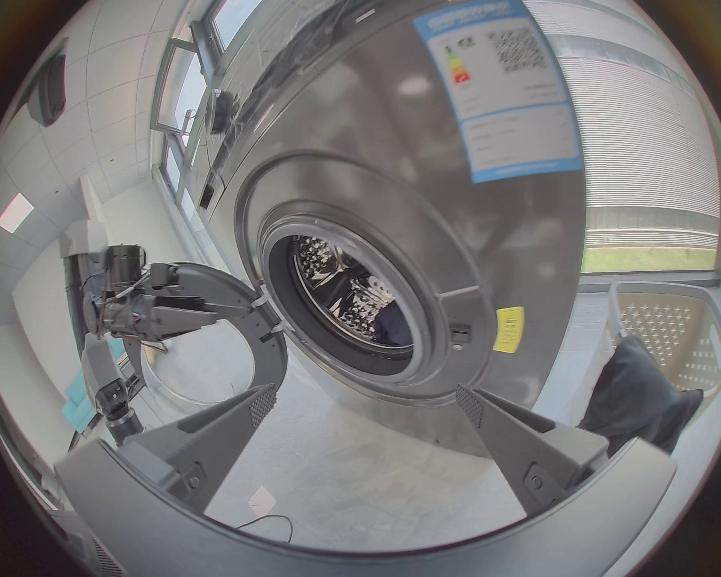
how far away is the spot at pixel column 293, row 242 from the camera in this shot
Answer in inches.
13.1

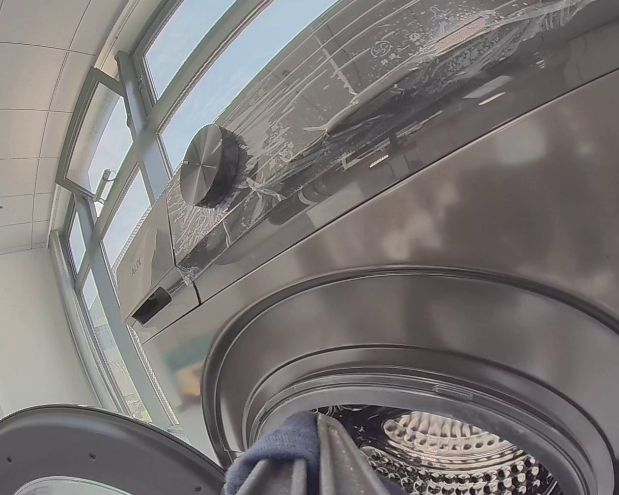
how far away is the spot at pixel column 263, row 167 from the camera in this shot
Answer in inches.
6.1

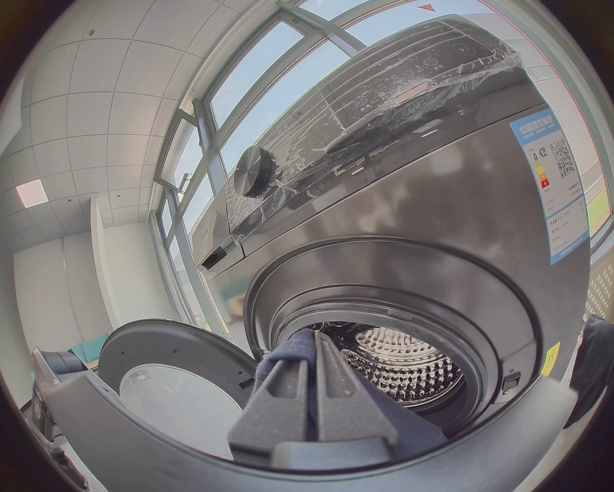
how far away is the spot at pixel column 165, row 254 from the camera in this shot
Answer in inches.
106.6

